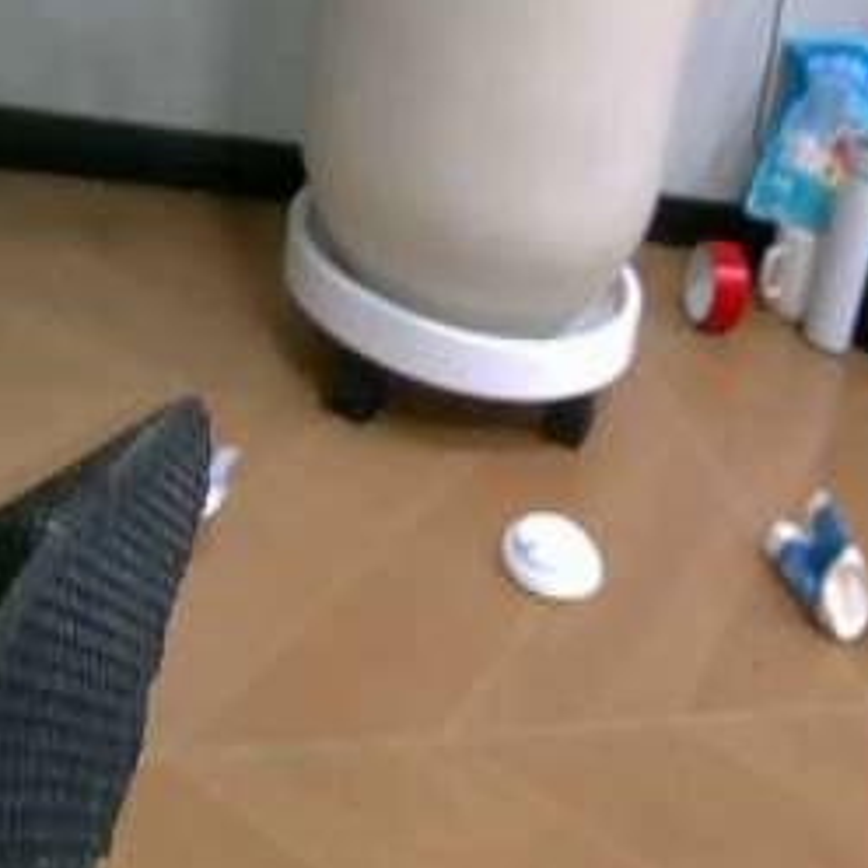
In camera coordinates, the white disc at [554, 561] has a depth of 103.9 centimetres.
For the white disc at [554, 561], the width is 9.6 centimetres.
